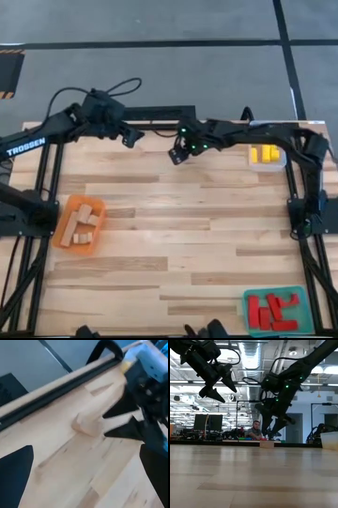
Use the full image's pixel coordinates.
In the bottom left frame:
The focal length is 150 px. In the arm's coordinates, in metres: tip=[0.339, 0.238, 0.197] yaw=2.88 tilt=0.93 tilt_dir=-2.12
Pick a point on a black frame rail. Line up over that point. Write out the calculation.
Black frame rail: pixel (38, 400)
Where the gripper would land: (40, 488)
Gap right in the image ≈ -0.026 m
Gap up in the image ≈ 0.176 m
Image right, in the arm's axes = (cos(yaw), sin(yaw)) = (cos(2.88), sin(2.88)) = (-0.966, 0.259)
Image up, in the arm's axes = (-sin(yaw), cos(yaw)) = (-0.259, -0.966)
Move = gap right · image right + gap up · image up = -0.026 · (-0.966, 0.259) + 0.176 · (-0.259, -0.966) = (-0.020, -0.177) m
Target = tip + move = (0.339, 0.238) + (-0.020, -0.177) = (0.319, 0.061) m
Length of the move = √((-0.020)² + (-0.177)²) = 0.178 m
Lined up before the move (within 0.02 m)? 0.178 ≥ 0.02, so no
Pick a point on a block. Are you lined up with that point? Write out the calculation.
Block: pixel (88, 425)
Where the gripper would land: (40, 488)
Gap right in the image ≈ 0.098 m
Gap up in the image ≈ 0.146 m
Image right, in the arm's axes = (cos(yaw), sin(yaw)) = (cos(2.88), sin(2.88)) = (-0.966, 0.259)
Image up, in the arm's axes = (-sin(yaw), cos(yaw)) = (-0.259, -0.966)
Move = gap right · image right + gap up · image up = 0.098 · (-0.966, 0.259) + 0.146 · (-0.259, -0.966) = (-0.132, -0.116) m
Target = tip + move = (0.339, 0.238) + (-0.132, -0.116) = (0.207, 0.122) m
Length of the move = √((-0.132)² + (-0.116)²) = 0.176 m
Lined up (within 0.02 m)? 0.176 ≥ 0.02, so no
